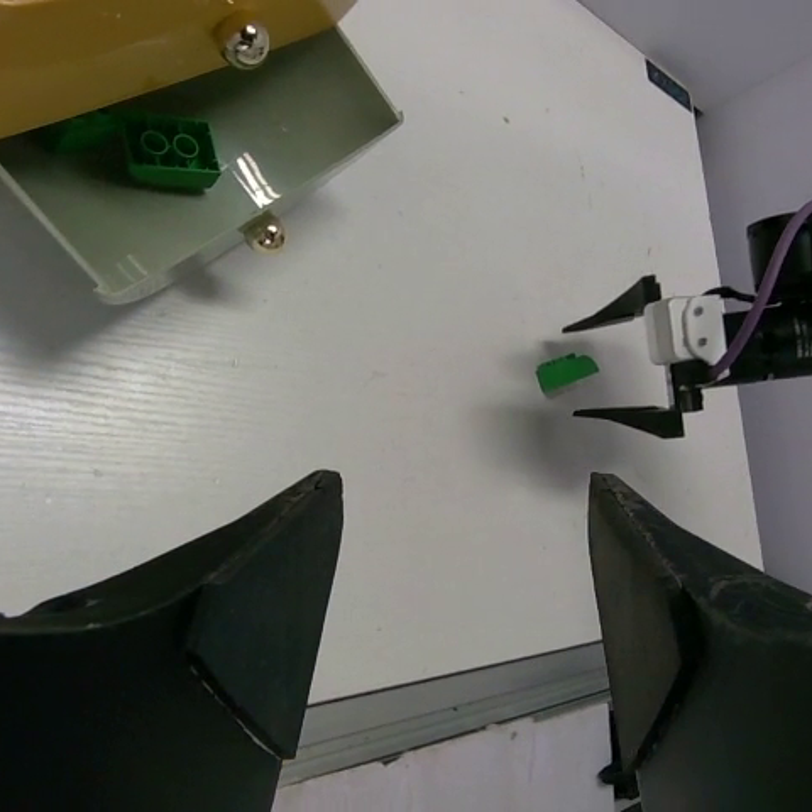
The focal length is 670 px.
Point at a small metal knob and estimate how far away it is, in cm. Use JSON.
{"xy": [246, 51], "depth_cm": 28.4}
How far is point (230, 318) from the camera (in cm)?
40.3
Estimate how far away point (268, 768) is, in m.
0.10
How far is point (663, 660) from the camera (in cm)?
8.3
